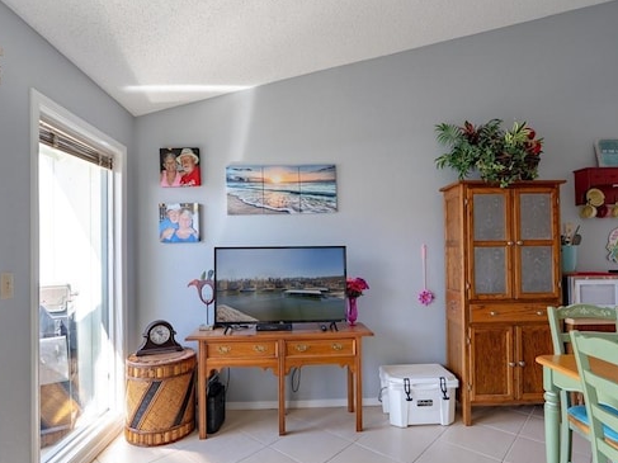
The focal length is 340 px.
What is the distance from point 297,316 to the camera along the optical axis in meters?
2.54

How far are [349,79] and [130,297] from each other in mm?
2603

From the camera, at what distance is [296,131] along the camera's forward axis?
294 centimetres

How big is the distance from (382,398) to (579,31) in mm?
3599

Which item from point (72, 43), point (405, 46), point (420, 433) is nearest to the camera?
point (72, 43)

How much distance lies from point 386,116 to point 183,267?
2173 millimetres

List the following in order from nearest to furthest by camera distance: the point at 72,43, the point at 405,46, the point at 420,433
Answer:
the point at 72,43, the point at 420,433, the point at 405,46

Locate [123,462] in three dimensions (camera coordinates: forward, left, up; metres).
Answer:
(2.05, 1.15, -1.44)

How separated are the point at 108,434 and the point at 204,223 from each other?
1656mm

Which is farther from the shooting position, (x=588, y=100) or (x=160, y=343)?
(x=588, y=100)

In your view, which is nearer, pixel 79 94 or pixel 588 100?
pixel 79 94

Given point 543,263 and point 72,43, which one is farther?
point 543,263

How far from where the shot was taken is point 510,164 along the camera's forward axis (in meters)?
2.51

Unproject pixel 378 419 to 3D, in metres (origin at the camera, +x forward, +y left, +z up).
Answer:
(2.57, -0.54, -1.47)

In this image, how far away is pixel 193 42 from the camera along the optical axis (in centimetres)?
214

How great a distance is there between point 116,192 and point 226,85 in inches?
48.3

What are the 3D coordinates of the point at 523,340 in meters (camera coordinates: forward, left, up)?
(2.49, -1.60, -0.82)

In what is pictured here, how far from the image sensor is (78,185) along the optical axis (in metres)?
2.30

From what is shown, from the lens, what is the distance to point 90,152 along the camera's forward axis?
237 cm

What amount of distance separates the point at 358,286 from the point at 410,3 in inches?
78.2

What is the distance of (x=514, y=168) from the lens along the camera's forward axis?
252 centimetres

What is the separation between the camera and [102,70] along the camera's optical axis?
7.27 ft

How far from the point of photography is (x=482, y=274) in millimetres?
2533
